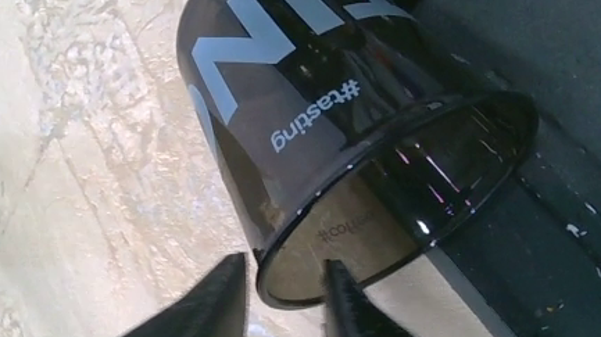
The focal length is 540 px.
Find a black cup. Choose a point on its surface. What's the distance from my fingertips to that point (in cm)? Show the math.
Where the fingertips would meet: pixel (285, 274), depth: about 14.8 cm
Black cup: pixel (357, 142), depth: about 11.5 cm
Ahead = object depth - fingertip depth = 11.5 - 14.8 = -3.3 cm
Right of the fingertips: about 1.7 cm
Down from the fingertips: about -3.3 cm
Straight-line distance = sqrt(ahead^2 + right^2 + down^2) = sqrt((-3.3)^2 + 1.7^2 + (-3.3)^2) = 5.0 cm
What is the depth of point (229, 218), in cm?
23.0
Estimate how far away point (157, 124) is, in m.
0.250
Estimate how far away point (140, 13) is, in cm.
25.4
